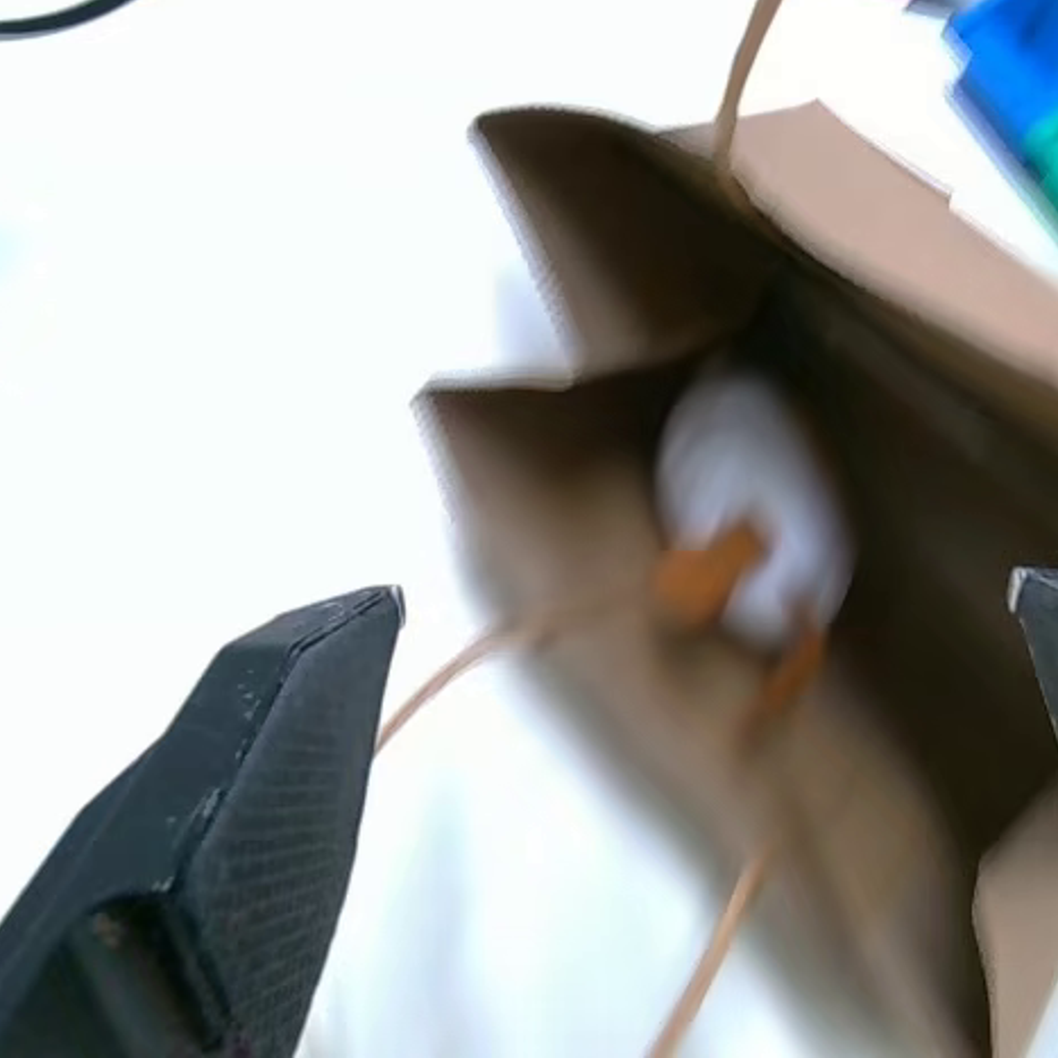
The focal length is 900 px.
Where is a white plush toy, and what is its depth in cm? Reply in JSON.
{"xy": [748, 504], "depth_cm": 24.0}
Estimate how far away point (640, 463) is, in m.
0.266
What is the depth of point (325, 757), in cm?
7.7
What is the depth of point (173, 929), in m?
0.057
